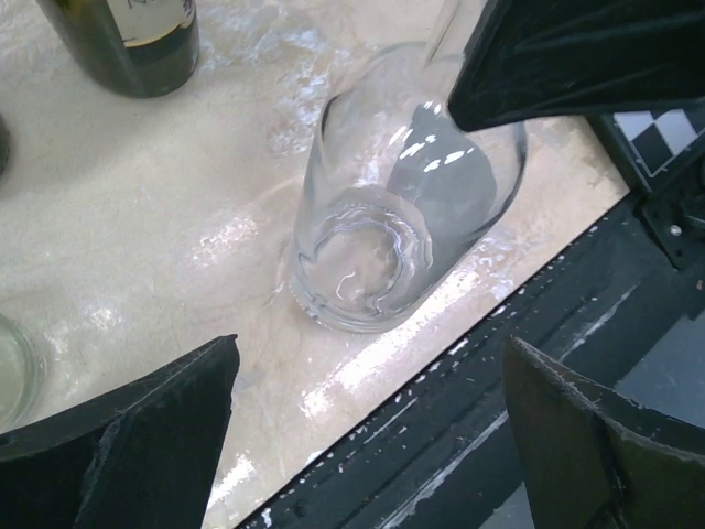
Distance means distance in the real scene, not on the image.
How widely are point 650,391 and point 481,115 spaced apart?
335 mm

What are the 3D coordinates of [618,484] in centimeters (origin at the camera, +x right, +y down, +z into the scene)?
(4.2, 3.5, 7.0)

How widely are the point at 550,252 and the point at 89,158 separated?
0.331 m

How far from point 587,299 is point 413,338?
15.3cm

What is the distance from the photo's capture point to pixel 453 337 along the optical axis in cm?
34.3

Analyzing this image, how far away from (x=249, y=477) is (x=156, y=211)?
176 mm

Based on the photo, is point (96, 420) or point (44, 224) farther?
point (44, 224)

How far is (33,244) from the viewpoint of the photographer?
288mm

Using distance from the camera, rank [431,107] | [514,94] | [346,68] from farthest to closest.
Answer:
[346,68] → [431,107] → [514,94]

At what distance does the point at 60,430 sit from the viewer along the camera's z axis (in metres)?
0.083

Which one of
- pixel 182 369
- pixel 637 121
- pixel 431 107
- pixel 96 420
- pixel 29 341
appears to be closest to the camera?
pixel 96 420

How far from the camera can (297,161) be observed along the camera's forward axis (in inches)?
13.01

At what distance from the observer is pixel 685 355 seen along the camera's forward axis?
382 mm

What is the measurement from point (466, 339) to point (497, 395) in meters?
0.047

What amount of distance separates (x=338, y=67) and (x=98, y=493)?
322 millimetres

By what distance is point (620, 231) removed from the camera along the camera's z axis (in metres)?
0.386

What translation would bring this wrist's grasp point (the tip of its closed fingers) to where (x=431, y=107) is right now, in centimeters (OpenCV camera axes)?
(2.5, -8.5, 3.0)

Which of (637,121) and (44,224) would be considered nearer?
(44,224)

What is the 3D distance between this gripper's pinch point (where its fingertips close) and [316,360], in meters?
0.177

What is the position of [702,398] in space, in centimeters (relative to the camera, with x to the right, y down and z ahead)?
(30.4, 11.6, 38.1)

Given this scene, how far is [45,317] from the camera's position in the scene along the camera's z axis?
28.6 centimetres

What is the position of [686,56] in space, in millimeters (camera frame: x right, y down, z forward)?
(80, -50, 105)

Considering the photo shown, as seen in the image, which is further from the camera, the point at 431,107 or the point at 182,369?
the point at 431,107

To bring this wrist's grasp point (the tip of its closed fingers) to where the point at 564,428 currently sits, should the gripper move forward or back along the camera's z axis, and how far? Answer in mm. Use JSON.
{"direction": "back", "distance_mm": 56}

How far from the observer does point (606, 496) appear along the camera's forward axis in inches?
2.92

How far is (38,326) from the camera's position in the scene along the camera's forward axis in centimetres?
28.4

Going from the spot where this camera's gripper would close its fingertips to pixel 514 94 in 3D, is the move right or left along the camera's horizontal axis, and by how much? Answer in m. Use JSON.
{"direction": "right", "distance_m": 0.045}
